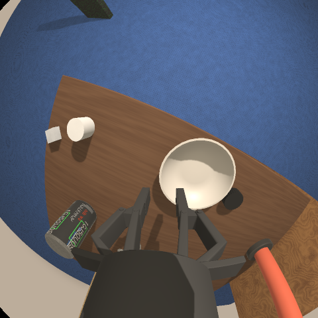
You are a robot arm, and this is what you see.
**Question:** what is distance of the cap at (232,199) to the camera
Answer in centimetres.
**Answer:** 22.7

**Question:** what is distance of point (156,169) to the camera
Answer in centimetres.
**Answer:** 24.1

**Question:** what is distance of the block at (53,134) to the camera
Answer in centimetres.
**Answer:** 21.9

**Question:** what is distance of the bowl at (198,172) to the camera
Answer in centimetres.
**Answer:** 23.2

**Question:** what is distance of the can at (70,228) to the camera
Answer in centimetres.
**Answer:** 20.0

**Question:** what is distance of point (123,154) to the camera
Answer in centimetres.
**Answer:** 23.8

